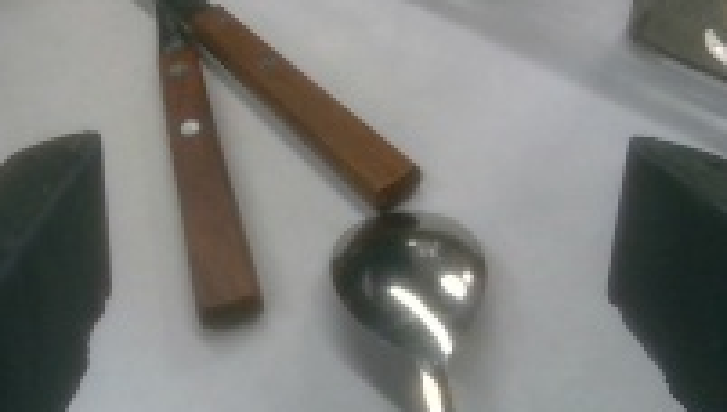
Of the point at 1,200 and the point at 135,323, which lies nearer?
the point at 1,200

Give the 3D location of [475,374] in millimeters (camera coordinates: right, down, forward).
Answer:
(25, 38, 188)

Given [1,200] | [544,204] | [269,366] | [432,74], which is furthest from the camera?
[432,74]

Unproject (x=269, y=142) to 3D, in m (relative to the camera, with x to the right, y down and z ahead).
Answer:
(-0.028, -0.019, 0.232)

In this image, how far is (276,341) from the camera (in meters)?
0.194

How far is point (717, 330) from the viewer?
0.085 m

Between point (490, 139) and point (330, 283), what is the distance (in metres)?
0.064

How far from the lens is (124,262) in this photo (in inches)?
8.28

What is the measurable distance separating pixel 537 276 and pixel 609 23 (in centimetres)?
9.8

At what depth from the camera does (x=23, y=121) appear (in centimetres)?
24.4

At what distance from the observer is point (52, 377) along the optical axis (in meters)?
0.081

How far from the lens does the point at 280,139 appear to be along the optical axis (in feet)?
0.761

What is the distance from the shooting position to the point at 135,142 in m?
0.236

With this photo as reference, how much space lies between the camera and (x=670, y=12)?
0.749 feet

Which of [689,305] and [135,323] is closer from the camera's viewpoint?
[689,305]

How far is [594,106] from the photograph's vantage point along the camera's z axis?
233 mm

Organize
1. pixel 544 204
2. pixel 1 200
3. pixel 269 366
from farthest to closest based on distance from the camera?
pixel 544 204 > pixel 269 366 > pixel 1 200

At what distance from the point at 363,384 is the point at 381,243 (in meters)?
0.034

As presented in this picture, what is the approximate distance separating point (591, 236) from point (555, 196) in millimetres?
14

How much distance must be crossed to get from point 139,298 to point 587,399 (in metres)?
0.110

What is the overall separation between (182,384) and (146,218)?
0.170 feet

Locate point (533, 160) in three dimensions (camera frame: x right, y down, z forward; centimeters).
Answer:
(4.6, -1.3, 22.2)

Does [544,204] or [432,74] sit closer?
[544,204]
